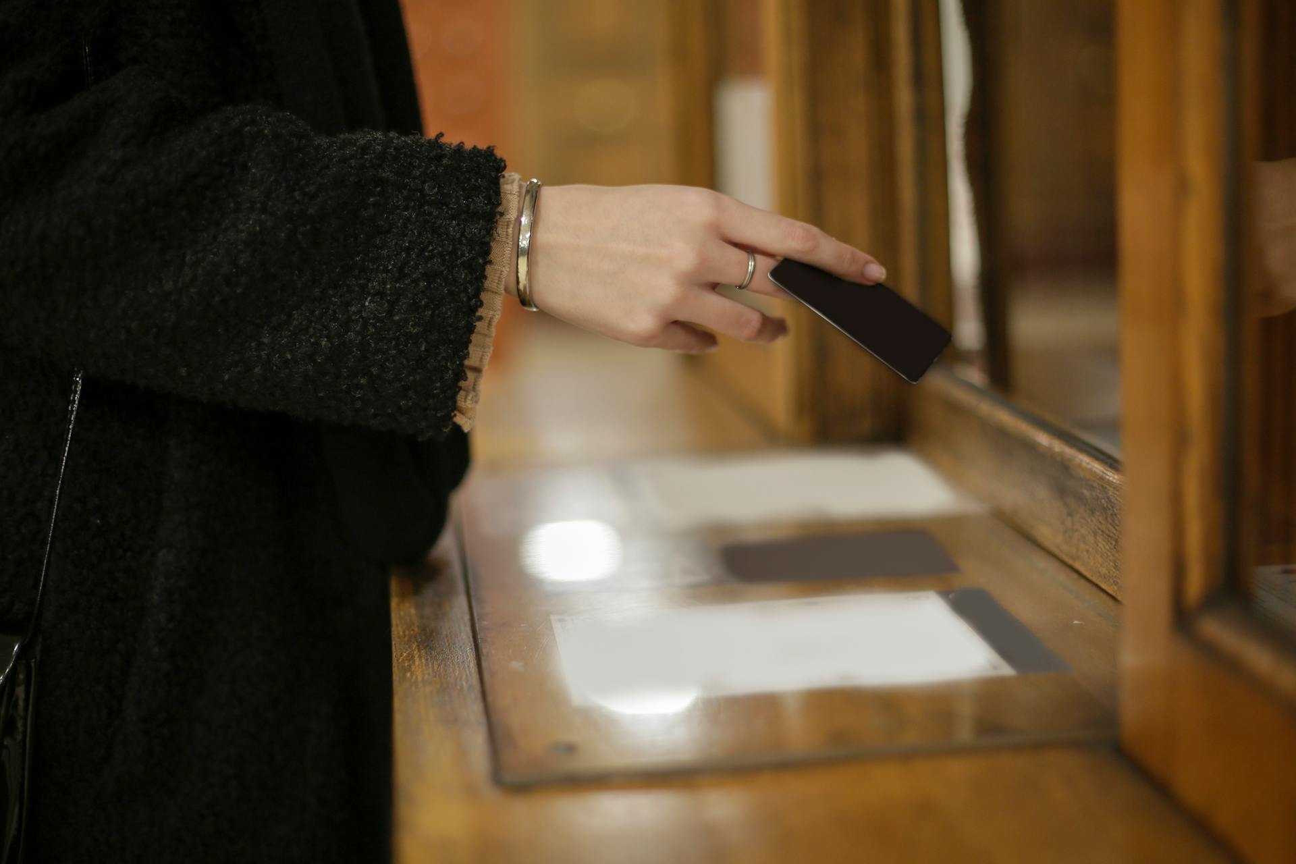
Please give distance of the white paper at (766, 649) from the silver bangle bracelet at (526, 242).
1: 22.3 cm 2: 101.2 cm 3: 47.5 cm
1: 22.3 cm
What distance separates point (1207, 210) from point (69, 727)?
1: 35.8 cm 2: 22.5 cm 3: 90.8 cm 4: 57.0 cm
4: 57.0 cm
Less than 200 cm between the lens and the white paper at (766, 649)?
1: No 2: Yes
2: Yes
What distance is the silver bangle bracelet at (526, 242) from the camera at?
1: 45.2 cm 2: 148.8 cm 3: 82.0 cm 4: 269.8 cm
3: 82.0 cm
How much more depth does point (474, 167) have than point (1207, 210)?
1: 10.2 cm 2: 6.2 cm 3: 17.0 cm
3: 17.0 cm
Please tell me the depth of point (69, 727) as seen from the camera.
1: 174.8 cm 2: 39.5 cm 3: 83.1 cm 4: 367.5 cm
3: 83.1 cm
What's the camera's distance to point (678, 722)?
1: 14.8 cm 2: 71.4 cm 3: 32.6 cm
2: 71.4 cm
